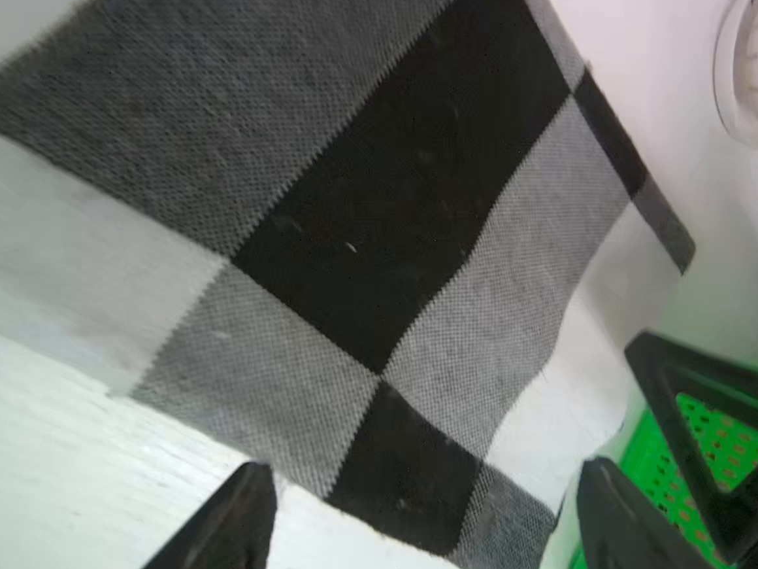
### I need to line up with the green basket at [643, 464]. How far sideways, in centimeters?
Should be 15.0 centimeters right.

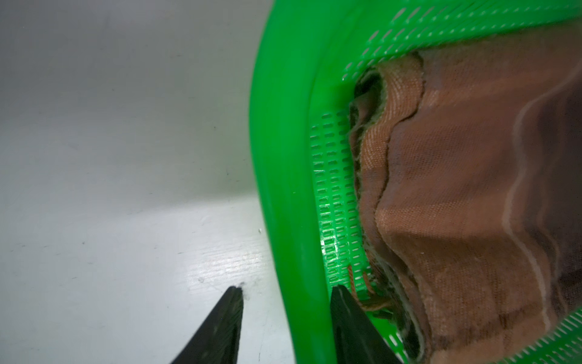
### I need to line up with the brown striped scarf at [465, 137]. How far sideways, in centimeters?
Should be 12.1 centimeters right.

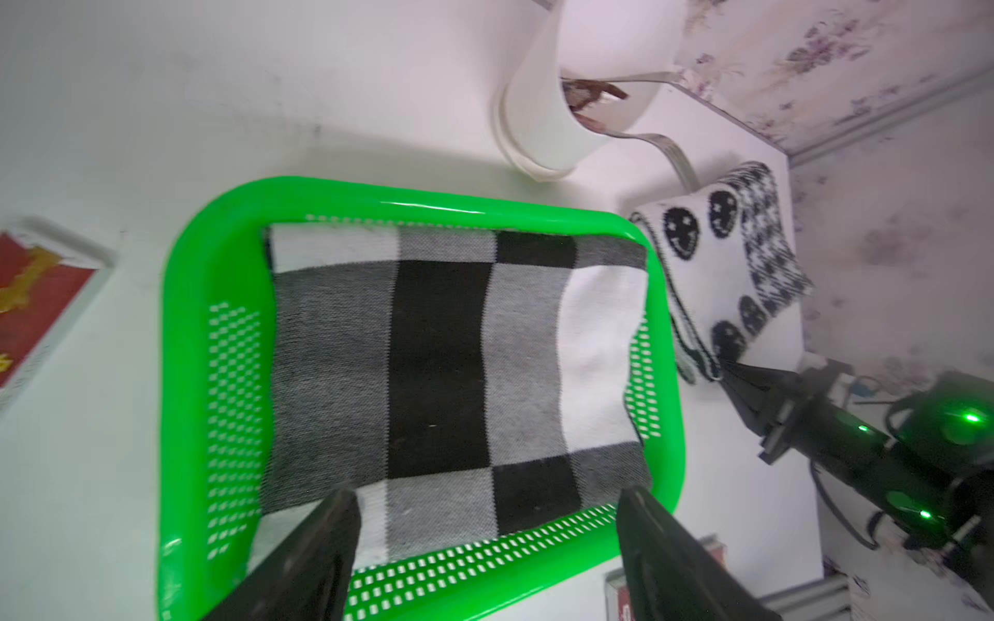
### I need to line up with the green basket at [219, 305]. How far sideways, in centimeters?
Should be 15.6 centimeters left.

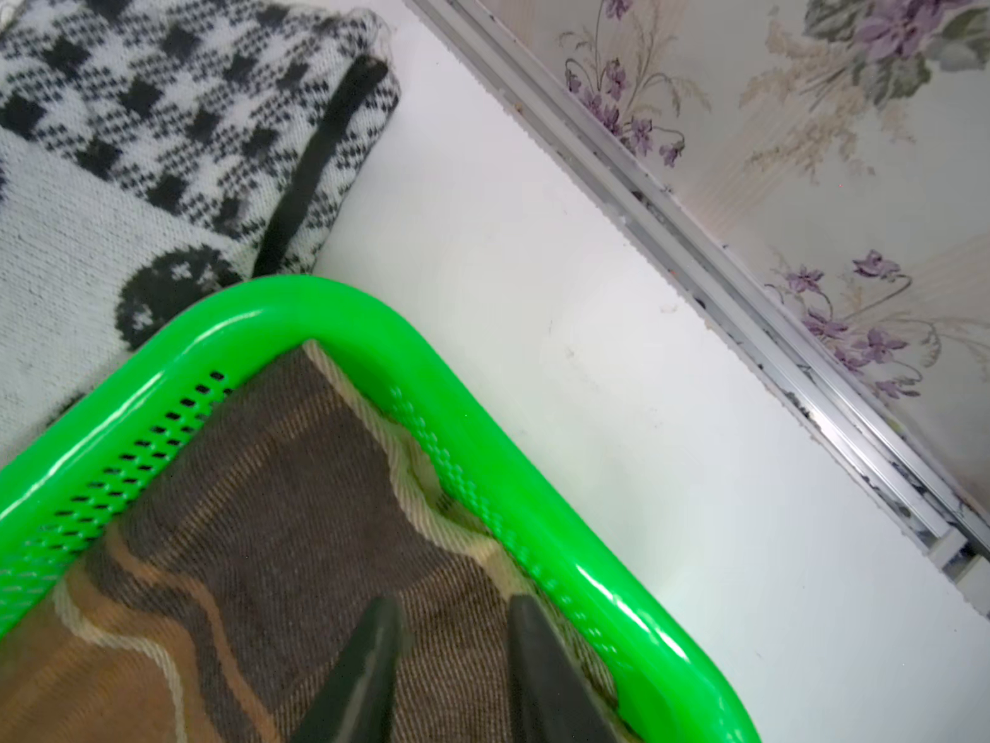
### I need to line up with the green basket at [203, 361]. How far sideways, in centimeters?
Should be 9.1 centimeters left.

